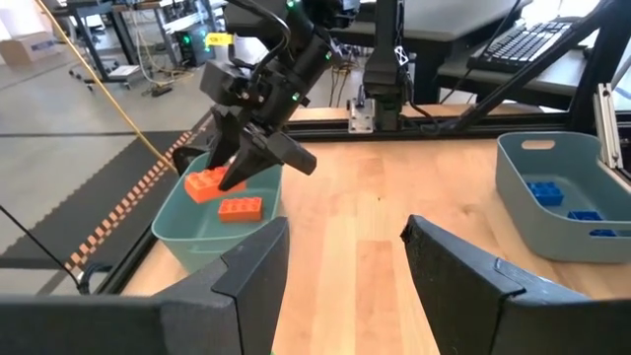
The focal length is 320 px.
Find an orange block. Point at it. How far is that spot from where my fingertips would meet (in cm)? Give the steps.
Where the fingertips would meet: at (347, 236), depth: about 11.0 cm
Orange block: at (240, 210), depth: about 49.1 cm
Ahead = object depth - fingertip depth = 49.1 - 11.0 = 38.1 cm
Right of the fingertips: about -13.0 cm
Down from the fingertips: about 2.7 cm
Straight-line distance = sqrt(ahead^2 + right^2 + down^2) = sqrt(38.1^2 + (-13.0)^2 + 2.7^2) = 40.3 cm
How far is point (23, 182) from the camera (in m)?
2.346
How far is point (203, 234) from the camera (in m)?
0.485
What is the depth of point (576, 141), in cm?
47.8
